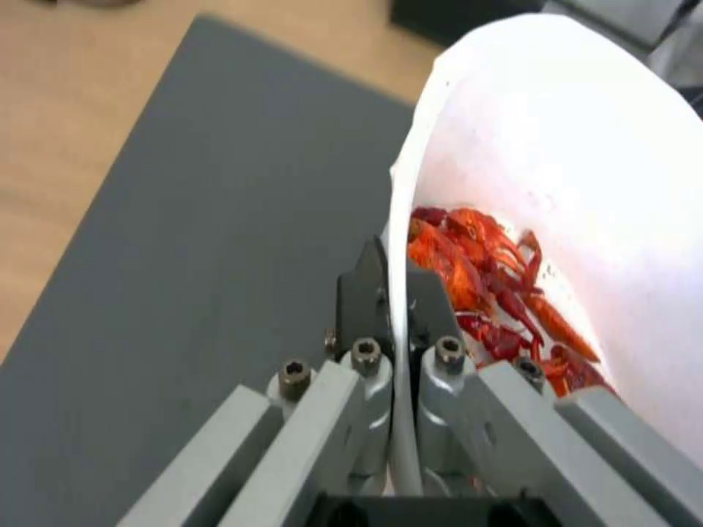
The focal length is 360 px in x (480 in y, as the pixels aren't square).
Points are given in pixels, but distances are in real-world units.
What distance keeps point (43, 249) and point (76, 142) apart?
0.08 meters

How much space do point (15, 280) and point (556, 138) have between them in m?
0.35

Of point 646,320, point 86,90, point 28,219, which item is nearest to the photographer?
point 646,320

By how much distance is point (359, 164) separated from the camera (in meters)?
0.39

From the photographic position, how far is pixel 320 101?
0.42 m

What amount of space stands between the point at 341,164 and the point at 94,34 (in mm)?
267

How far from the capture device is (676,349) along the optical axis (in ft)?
0.64

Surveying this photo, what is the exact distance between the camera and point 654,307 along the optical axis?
8.01 inches

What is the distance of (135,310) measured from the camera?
0.820 feet

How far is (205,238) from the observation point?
292 mm

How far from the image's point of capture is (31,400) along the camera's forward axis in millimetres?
209

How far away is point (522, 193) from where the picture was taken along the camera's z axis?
22.9 cm

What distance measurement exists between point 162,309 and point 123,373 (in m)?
0.04

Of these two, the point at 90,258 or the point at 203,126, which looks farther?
the point at 203,126

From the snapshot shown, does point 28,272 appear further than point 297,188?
No

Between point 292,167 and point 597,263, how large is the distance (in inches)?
10.37

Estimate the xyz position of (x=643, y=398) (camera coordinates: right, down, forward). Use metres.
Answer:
(0.170, 0.058, 0.204)

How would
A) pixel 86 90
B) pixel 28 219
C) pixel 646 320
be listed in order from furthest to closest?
pixel 86 90 > pixel 28 219 > pixel 646 320

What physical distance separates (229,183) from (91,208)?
107mm

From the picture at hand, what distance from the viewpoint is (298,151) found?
0.37 m

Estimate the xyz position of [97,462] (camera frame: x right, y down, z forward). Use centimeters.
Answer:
(-14.9, 8.7, 20.7)

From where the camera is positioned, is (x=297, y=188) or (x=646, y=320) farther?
(x=297, y=188)

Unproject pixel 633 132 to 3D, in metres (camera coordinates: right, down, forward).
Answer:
(0.156, -0.055, 0.195)
